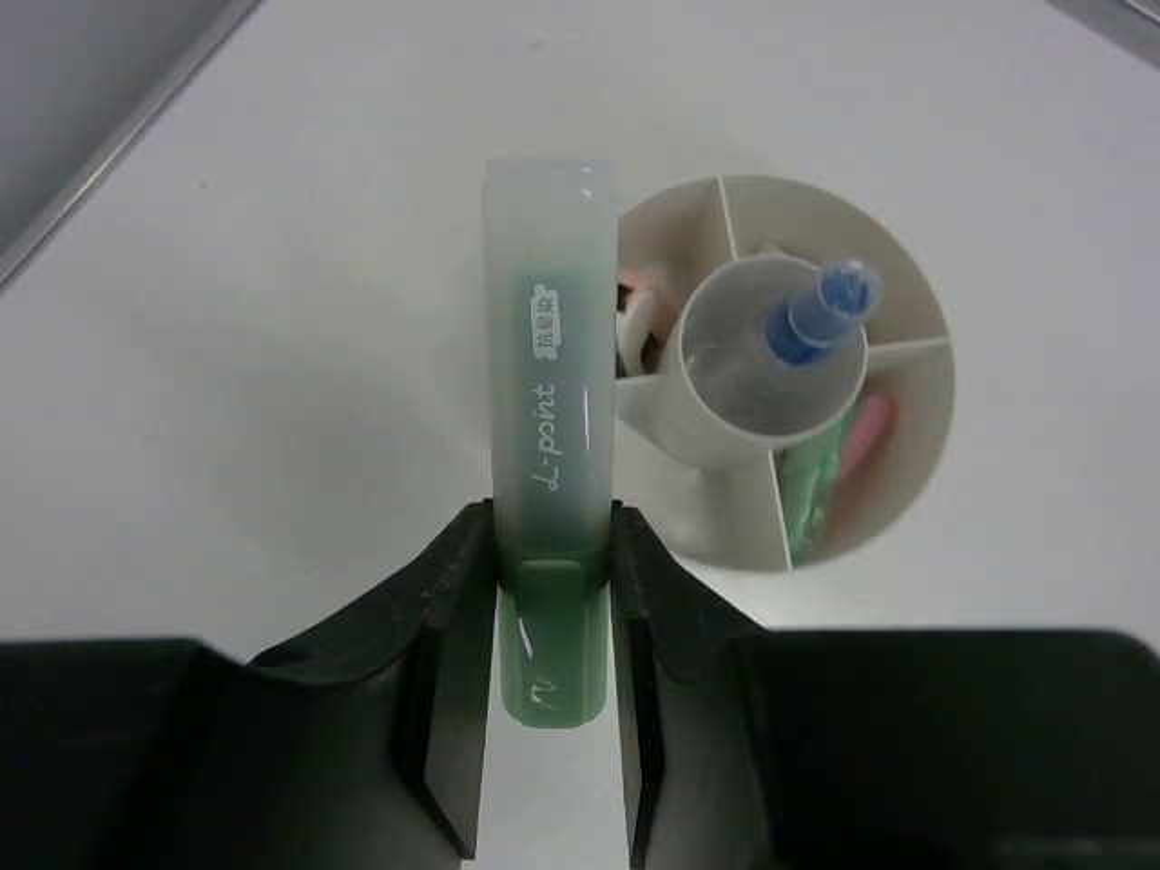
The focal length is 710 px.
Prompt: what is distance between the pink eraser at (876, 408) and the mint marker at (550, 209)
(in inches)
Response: 8.4

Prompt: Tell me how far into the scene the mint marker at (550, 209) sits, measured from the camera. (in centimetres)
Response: 11.9

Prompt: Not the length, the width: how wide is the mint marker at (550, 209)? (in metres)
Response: 0.023

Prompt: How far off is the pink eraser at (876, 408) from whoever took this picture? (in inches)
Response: 11.4

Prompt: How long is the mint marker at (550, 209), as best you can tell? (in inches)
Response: 4.4

